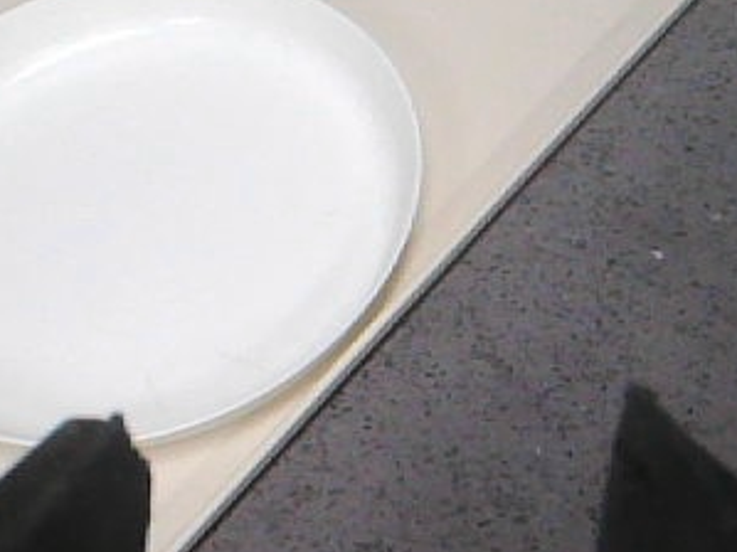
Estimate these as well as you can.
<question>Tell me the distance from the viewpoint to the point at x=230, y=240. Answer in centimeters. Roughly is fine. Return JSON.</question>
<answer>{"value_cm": 38}</answer>
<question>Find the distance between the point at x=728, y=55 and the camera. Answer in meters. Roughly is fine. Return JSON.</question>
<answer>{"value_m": 0.40}</answer>
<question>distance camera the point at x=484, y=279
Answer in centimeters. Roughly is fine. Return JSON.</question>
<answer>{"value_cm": 37}</answer>
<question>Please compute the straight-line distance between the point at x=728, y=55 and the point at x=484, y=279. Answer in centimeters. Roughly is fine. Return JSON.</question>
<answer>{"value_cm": 12}</answer>
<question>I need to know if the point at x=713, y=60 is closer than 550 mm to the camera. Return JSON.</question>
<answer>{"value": true}</answer>
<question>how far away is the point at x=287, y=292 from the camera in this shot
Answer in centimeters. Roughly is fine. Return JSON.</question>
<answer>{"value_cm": 37}</answer>
